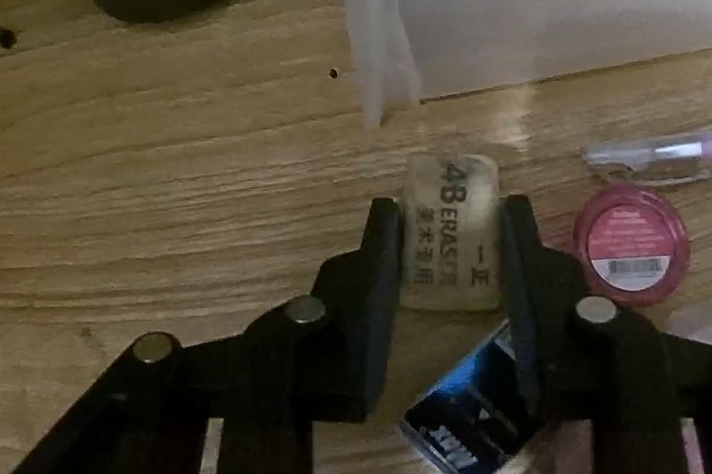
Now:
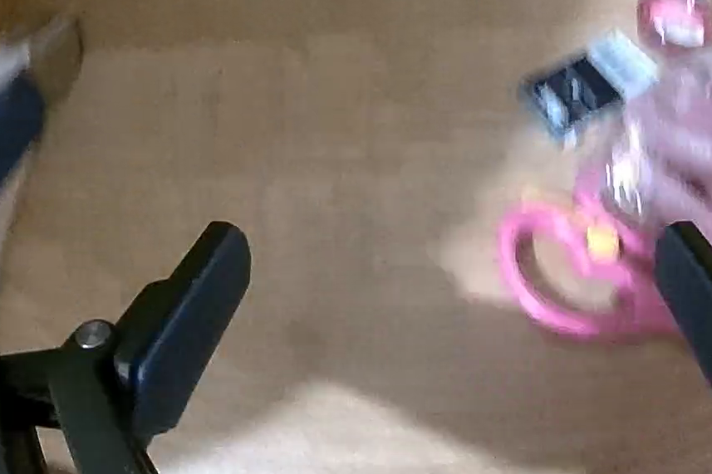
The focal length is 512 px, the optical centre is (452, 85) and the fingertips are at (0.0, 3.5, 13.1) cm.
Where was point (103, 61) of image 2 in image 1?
out of view
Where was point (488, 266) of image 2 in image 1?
out of view
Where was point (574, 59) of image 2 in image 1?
[474, 349]
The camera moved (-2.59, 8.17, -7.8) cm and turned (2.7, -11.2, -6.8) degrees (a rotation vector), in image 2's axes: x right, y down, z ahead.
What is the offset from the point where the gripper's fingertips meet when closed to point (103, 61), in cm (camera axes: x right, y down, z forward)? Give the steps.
Same point in image 1: out of view, so can't triangulate
Depth by eye ≈ 19.3 cm
Right of the camera ≈ -15.9 cm
Down from the camera ≈ -1.1 cm
Offset = (right, down, depth) - fingertips = (-15.9, -1.1, 19.3) - (0.0, 3.5, 13.1) = (-15.9, -4.6, 6.2) cm
Is that point where the fingertips would close? no
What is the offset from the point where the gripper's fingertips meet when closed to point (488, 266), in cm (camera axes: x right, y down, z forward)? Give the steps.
Same point in image 1: out of view, so can't triangulate
Depth by eye ≈ 14.6 cm
Right of the camera ≈ 1.1 cm
Down from the camera ≈ 5.4 cm
Offset = (right, down, depth) - fingertips = (1.1, 5.4, 14.6) - (0.0, 3.5, 13.1) = (1.1, 1.9, 1.5) cm
Is that point where the fingertips would close? no
